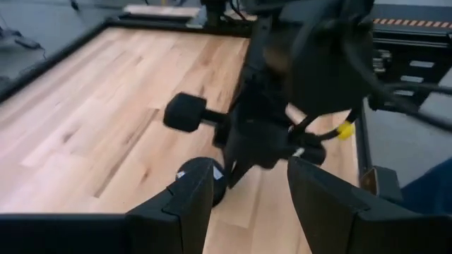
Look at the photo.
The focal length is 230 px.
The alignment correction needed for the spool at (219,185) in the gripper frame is 0.02 metres to the left and 0.12 metres down.
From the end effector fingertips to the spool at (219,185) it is 0.20 metres.
